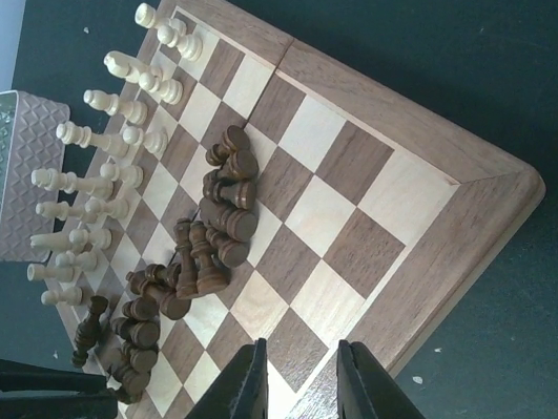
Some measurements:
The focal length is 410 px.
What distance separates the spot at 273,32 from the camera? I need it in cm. ~23.4 cm
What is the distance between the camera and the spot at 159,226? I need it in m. ~0.280 m
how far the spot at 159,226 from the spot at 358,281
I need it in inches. ~6.0 in
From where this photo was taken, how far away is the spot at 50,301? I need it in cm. ~31.9 cm
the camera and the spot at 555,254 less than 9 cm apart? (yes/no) no
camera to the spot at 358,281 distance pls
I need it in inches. ~7.3 in
